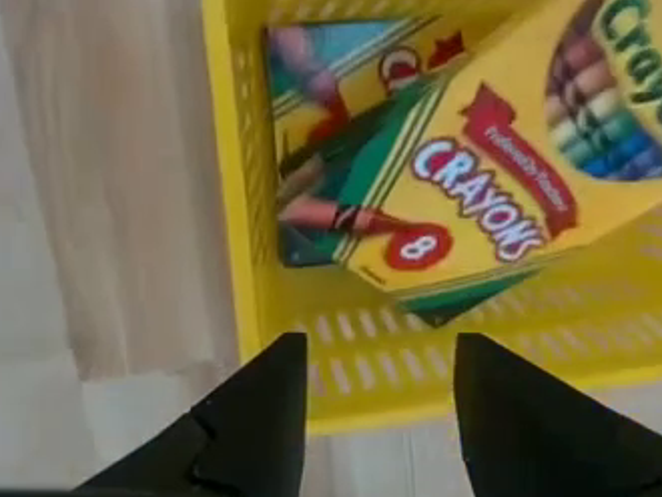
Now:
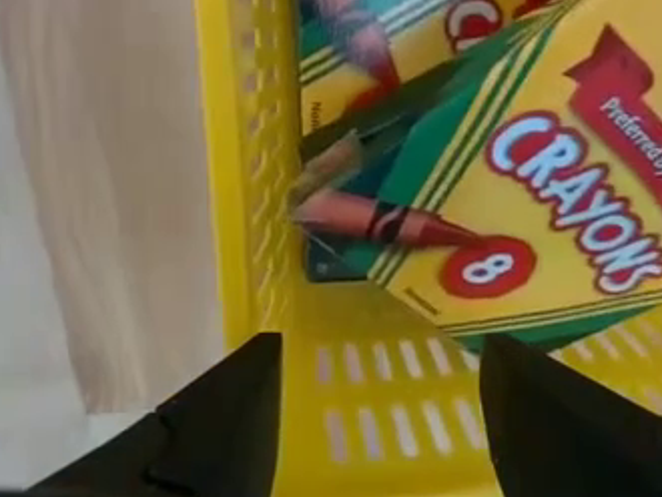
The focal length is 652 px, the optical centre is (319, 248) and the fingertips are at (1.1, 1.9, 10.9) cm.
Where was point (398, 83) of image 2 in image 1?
[347, 116]
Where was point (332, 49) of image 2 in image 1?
[295, 91]
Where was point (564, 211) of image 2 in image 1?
[468, 203]
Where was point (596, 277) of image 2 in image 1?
[495, 249]
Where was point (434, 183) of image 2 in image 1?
[377, 188]
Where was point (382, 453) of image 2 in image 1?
[348, 389]
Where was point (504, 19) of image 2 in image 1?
[421, 65]
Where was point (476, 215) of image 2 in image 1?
[407, 209]
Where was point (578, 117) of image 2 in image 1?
[470, 140]
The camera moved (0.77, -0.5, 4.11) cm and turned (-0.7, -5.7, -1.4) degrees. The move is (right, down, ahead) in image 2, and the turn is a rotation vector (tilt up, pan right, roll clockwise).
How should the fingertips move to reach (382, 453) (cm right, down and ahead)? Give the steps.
Same point in image 1: (348, 389)
Lens distortion: small
Without the rotation = (348, 389) rotated by (0.7, 5.7, 1.4) degrees = (410, 383)
Disparity in y = 383 - 453 = -70 px
Pixels from centre = 383 - 248 = 135 px
Depth = (focal length * move down - pixels from centre * move ahead) / disparity = (652 * (-0.5) - 135 * 4.11) / (-70) = (-326 - 554.85) / (-70) = -880.85 / (-70) = 12.6 cm
Right of the camera = (x - centre x) * depth / focal length = (382 - 319) * 12.6 / 652 = 1.2 cm
Down from the camera = (y - centre y) * depth / focal length = (453 - 248) * 12.6 / 652 = 4.0 cm
Offset = (right, down, depth) - fingertips = (1.2, 4.0, 12.6) - (1.1, 1.9, 10.9) = (0.1, 2.1, 1.7) cm
Between the fingers? no
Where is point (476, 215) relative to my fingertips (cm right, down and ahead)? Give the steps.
Same point in image 1: (407, 209)
Lens distortion: small
Without the rotation = (407, 209) rotated by (0.7, 5.7, 1.4) degrees = (475, 203)
Disparity in y = 203 - 215 = -12 px
Pixels from centre = 203 - 248 = -45 px
Depth = (focal length * move down - pixels from centre * move ahead) / disparity = (652 * (-0.5) - (-45) * 4.11) / (-12) = (-326 - (-184.95)) / (-12) = -141.05 / (-12) = 11.8 cm
Right of the camera = (x - centre x) * depth / focal length = (476 - 319) * 11.8 / 652 = 2.8 cm
Down from the camera = (y - centre y) * depth / focal length = (215 - 248) * 11.8 / 652 = -0.6 cm
Offset = (right, down, depth) - fingertips = (2.8, -0.6, 11.8) - (1.1, 1.9, 10.9) = (1.7, -2.5, 0.9) cm
Between the fingers? no
